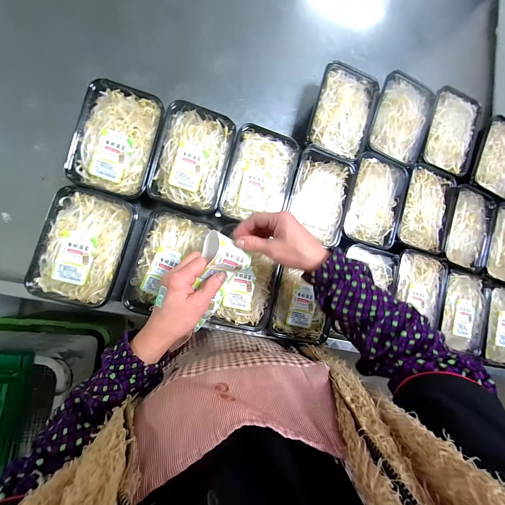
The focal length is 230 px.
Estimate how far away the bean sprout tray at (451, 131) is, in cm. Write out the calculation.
Opposite edges: (461, 93), (443, 170)
Real span ≈ 17.6 cm
Span in the image = √((461 − 443)² + (170 − 93)²) = 79 px
Distance = focal length × real span ÷ span in the image = 230 × 17.6 ÷ 79 = 51.2 cm
